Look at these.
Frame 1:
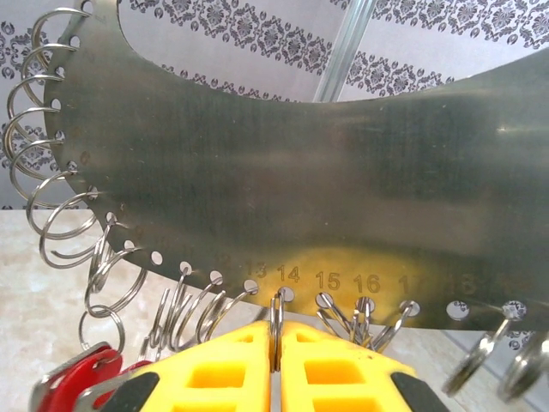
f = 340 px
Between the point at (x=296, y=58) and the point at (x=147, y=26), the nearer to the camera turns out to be the point at (x=147, y=26).
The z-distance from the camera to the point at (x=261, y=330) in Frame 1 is 83 mm.
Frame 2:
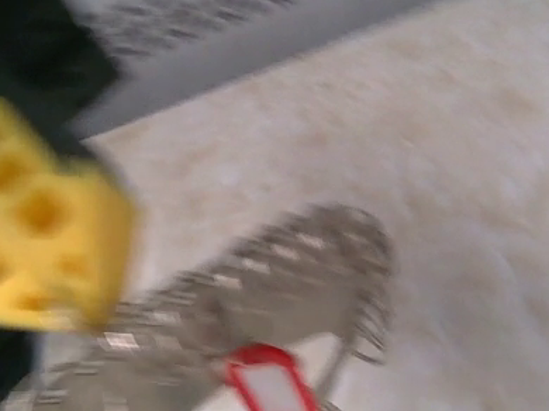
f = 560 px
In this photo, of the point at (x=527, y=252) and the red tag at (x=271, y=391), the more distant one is the point at (x=527, y=252).
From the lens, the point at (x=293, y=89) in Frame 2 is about 603 mm away.
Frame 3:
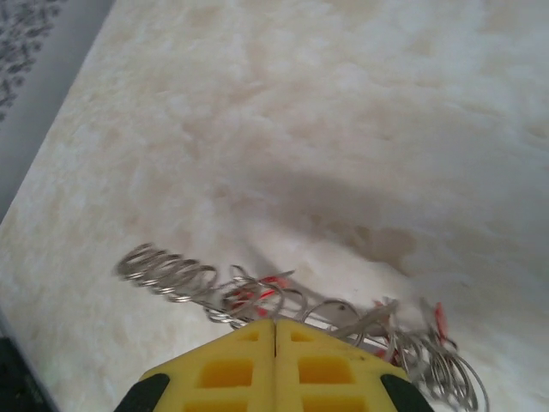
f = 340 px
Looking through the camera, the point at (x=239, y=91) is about 322 mm away.
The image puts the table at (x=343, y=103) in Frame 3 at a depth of 263 mm.
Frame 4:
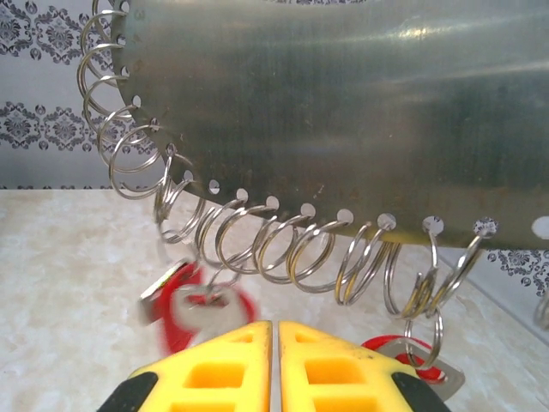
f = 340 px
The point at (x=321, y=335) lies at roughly 81 mm from the camera.
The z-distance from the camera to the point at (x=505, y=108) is 61 mm.
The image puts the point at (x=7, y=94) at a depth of 464 mm.
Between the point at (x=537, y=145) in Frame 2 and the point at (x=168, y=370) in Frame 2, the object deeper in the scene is the point at (x=537, y=145) in Frame 2.
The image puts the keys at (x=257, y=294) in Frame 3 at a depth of 255 mm.
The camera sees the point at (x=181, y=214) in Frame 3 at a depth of 318 mm.
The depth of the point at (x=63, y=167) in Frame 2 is 133 mm.
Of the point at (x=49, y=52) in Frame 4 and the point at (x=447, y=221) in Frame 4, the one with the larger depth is the point at (x=49, y=52) in Frame 4.
